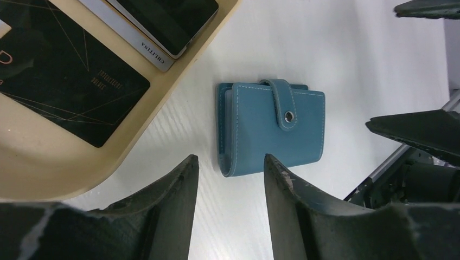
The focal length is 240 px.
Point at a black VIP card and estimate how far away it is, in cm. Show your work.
Location: (66, 77)
Edges: (25, 105), (84, 30)
Size in pixels = sqrt((84 - 25)^2 + (105 - 30)^2) = 95 px
Real size: about 5.3 cm
Depth = focal length * real size / size in pixels = 240 * 5.3 / 95 = 13.4 cm
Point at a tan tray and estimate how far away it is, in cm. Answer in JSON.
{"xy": [53, 167], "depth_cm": 13.2}
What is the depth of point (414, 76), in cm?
37.1
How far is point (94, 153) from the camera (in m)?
0.143
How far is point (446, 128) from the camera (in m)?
0.182
